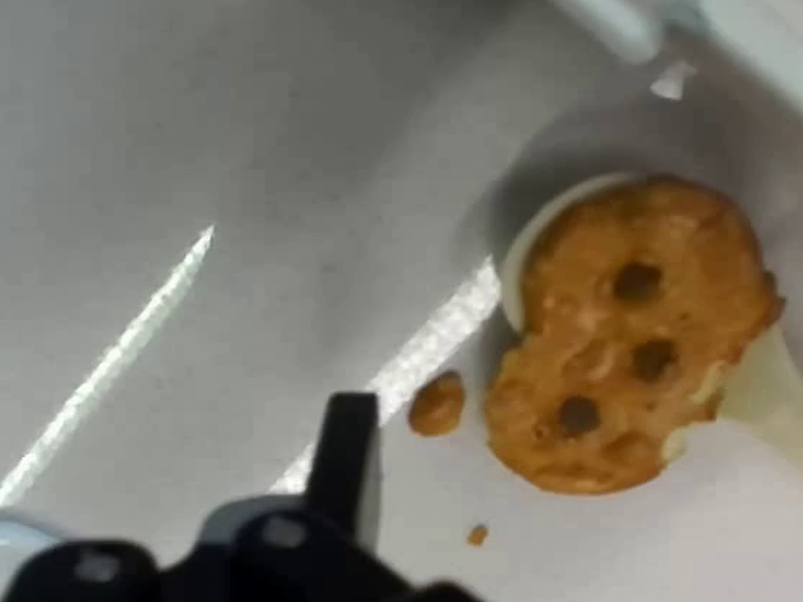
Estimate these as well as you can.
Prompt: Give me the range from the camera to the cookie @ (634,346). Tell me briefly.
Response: The depth is 172mm.

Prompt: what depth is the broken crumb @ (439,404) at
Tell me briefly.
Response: That's 185mm.

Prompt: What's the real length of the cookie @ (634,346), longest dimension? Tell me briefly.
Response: Maybe 59mm.

